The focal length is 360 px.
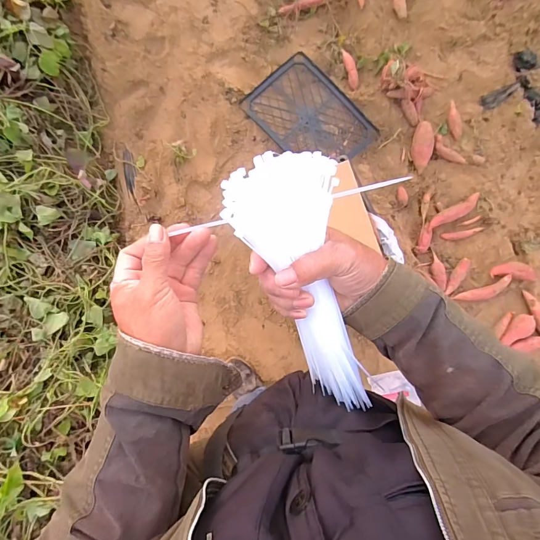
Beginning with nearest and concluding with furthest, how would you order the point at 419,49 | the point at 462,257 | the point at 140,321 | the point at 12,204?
1. the point at 140,321
2. the point at 12,204
3. the point at 462,257
4. the point at 419,49

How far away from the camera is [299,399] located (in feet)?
1.366

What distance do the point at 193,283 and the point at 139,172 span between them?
3.989 feet

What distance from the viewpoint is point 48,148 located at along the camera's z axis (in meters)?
1.305

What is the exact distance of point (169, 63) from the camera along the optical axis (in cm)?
151.1

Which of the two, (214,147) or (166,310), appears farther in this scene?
(214,147)

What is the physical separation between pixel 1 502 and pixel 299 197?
1.224m

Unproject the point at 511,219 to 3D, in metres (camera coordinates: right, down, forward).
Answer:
(0.975, -0.202, 1.436)

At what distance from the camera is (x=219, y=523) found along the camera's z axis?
0.792ft

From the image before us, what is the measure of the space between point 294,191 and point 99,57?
164.6 centimetres

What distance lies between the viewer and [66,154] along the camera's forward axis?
1293 mm

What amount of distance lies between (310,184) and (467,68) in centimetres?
171.1

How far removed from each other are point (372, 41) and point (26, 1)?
1.333 meters

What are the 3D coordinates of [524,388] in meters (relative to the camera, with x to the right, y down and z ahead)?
(0.231, 0.108, 0.323)

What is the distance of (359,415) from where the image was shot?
15.26 inches

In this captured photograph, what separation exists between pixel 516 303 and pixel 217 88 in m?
1.470

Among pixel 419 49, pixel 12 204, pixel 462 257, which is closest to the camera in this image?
pixel 12 204

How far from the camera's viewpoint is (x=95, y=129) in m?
1.450

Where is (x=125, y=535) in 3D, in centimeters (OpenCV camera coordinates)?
(-12.0, 22.0, 29.6)

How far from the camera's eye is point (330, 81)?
1.465 m

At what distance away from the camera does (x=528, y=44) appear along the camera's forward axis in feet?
5.275

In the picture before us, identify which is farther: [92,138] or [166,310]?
[92,138]

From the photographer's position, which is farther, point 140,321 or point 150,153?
point 150,153
